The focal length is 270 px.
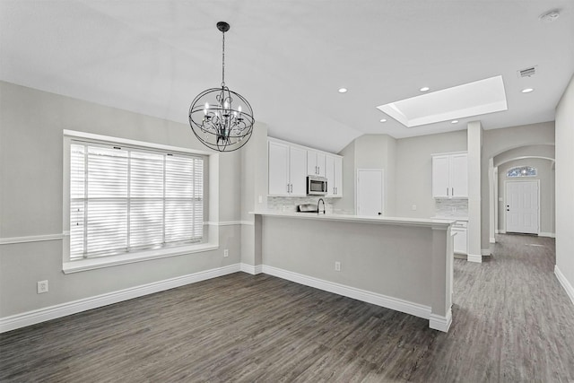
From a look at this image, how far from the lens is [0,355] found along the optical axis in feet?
7.63

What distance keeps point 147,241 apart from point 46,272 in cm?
124

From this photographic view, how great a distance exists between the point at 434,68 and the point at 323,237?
8.42 ft

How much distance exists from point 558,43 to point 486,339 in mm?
2988

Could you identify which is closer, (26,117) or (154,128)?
(26,117)

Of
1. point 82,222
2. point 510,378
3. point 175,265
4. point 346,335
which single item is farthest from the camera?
point 175,265

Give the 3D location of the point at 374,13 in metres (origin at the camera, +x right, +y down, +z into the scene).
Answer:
(0.72, -1.48, 2.27)

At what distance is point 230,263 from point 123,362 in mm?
2597

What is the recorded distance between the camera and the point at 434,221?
287cm

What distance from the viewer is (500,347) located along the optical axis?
2469 millimetres

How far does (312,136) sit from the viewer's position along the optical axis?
596cm

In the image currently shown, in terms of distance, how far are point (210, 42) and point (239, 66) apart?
563 mm

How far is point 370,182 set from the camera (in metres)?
6.84

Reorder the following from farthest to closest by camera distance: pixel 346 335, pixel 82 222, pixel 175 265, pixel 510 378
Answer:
pixel 175 265
pixel 82 222
pixel 346 335
pixel 510 378

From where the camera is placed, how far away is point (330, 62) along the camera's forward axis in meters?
3.14

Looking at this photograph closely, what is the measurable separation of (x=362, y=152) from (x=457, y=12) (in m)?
4.69

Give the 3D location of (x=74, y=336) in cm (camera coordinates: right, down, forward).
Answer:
(-206, 141, 266)

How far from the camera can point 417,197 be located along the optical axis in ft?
22.4

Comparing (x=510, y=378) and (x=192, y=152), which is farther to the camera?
(x=192, y=152)

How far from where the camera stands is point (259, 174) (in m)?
4.77

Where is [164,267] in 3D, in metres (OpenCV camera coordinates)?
(-1.78, 1.11, 3.99)

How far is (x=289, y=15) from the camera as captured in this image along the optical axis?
7.57ft

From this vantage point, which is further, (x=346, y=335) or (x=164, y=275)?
(x=164, y=275)
